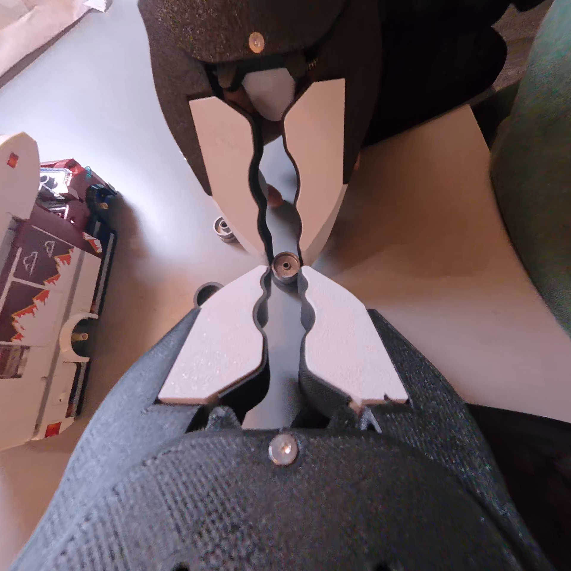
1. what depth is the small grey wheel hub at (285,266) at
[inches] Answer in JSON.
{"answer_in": 6.0}
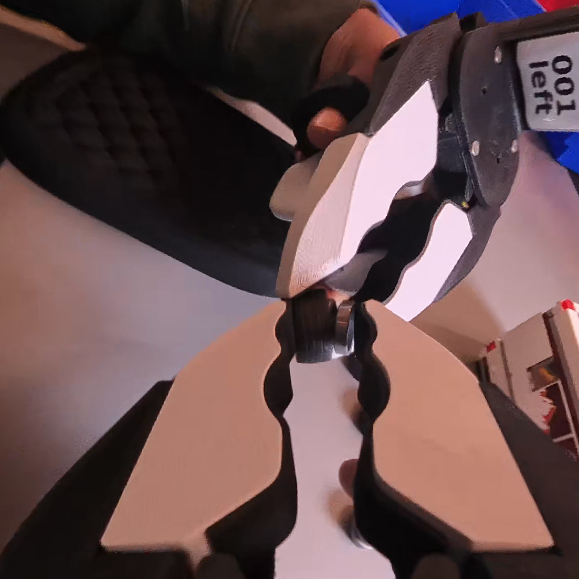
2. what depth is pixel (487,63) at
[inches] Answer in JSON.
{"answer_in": 7.0}
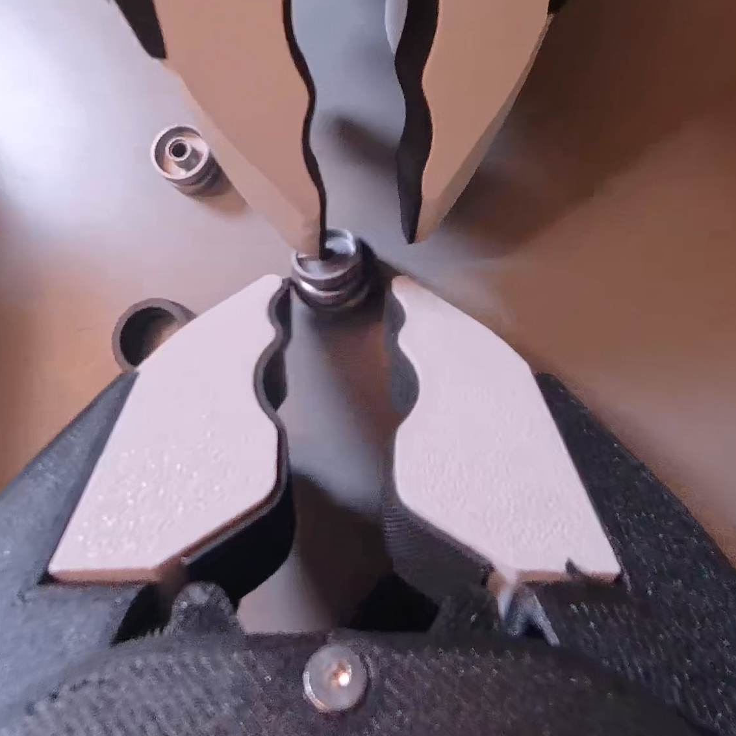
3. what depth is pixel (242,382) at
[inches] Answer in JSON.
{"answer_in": 3.6}
